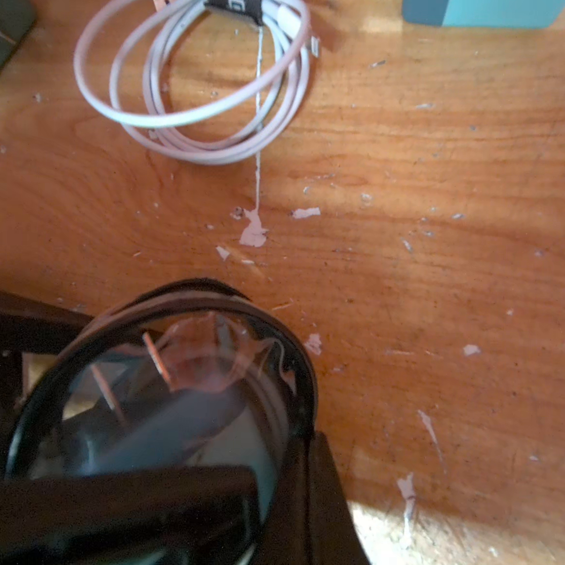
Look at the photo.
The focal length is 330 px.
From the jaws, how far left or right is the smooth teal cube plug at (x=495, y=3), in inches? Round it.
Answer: Right by 2 in.
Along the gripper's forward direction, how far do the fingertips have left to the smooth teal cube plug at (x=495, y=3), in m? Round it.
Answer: Around 0.06 m.
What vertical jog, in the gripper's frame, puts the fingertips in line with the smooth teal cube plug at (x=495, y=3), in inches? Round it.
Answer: Up by 4 in.
